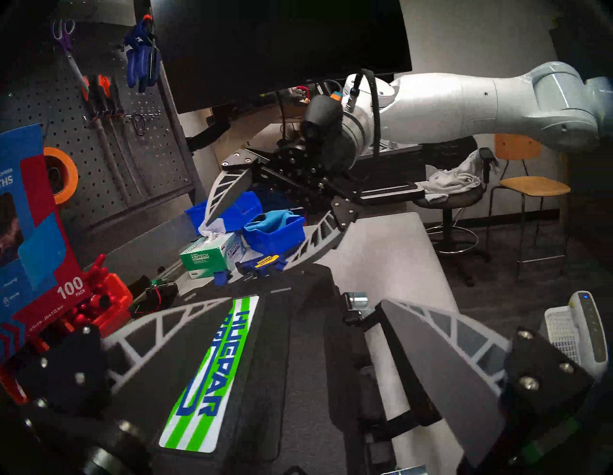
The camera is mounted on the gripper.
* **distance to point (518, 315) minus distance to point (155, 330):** 108.6 cm.
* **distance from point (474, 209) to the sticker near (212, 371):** 260.7 cm.
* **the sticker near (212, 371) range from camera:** 17.1 cm.
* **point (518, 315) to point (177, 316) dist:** 173.9 cm.
